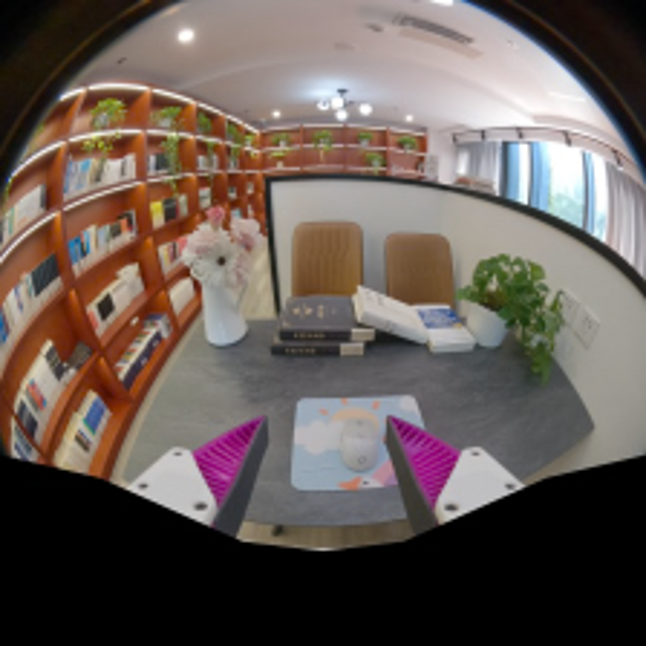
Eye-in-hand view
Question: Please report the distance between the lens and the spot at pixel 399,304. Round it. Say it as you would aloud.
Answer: seventy-three centimetres

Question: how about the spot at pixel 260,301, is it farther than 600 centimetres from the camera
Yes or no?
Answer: no

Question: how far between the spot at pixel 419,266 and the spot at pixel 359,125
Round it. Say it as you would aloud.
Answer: three hundred eighty-five centimetres

